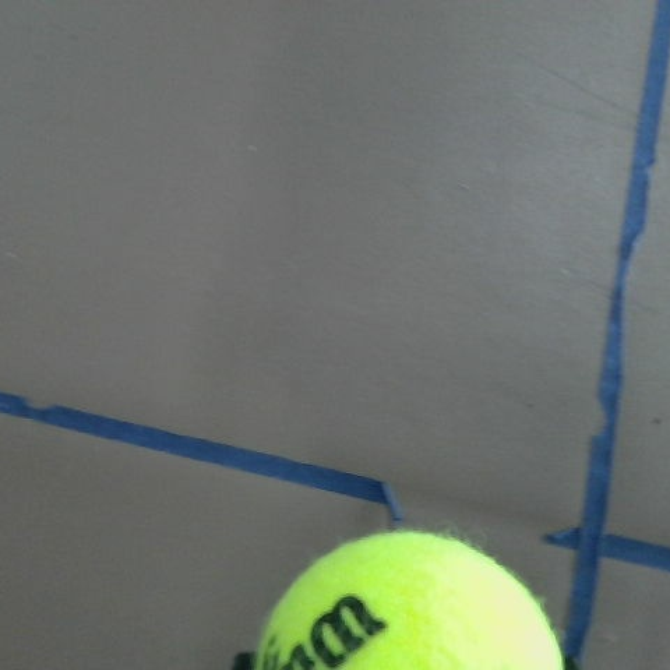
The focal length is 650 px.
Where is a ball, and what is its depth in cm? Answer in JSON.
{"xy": [399, 599], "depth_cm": 13.1}
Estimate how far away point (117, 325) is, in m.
0.325
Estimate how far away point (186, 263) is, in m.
0.328
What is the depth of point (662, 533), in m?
0.277
